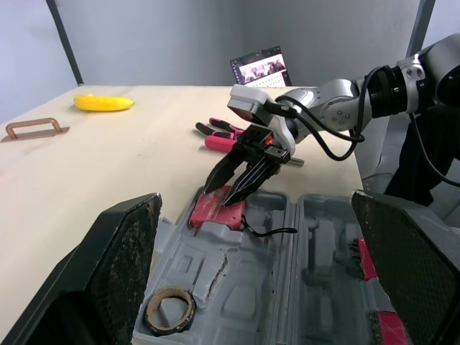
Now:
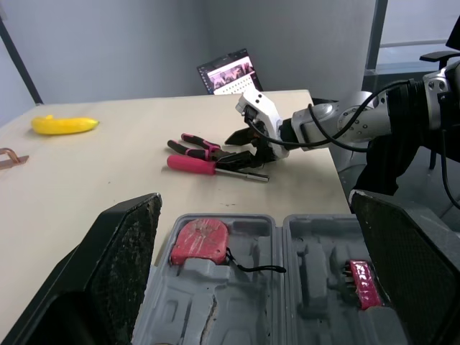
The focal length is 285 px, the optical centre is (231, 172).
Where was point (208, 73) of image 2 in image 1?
[240, 67]
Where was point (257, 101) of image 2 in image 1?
moved
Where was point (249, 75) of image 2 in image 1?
[280, 73]
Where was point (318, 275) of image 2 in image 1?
[326, 247]
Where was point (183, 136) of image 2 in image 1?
[211, 120]
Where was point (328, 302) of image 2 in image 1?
[332, 271]
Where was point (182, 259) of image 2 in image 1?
[200, 223]
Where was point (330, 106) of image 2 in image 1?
moved
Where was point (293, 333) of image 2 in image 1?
[296, 294]
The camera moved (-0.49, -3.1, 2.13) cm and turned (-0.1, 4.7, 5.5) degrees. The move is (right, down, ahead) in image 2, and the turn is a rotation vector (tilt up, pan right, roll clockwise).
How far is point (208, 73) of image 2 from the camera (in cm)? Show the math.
In image 1: (240, 67)
Lens distortion: small
Corrected for the turn = (240, 67) rotated by (0.1, -4.7, -5.5) degrees = (206, 67)
Shift in y = 67 − 73 = -6 px, too small to triangulate
Depth ≈ 93.6 cm
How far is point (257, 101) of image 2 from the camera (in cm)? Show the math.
In image 1: it moved, so can't triangulate
Depth ≈ 39.6 cm
